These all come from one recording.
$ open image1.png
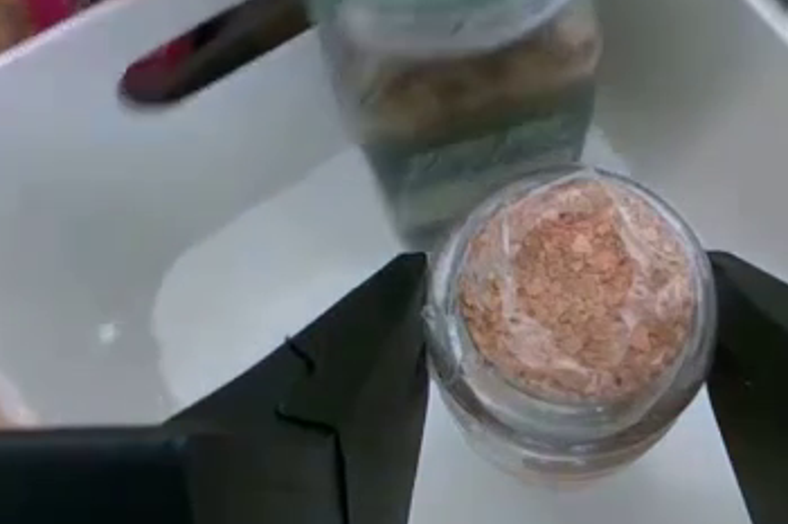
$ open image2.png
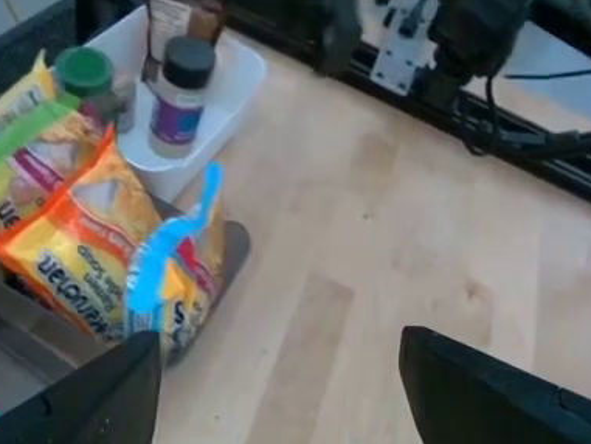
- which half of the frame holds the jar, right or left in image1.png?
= right
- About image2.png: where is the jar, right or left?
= left
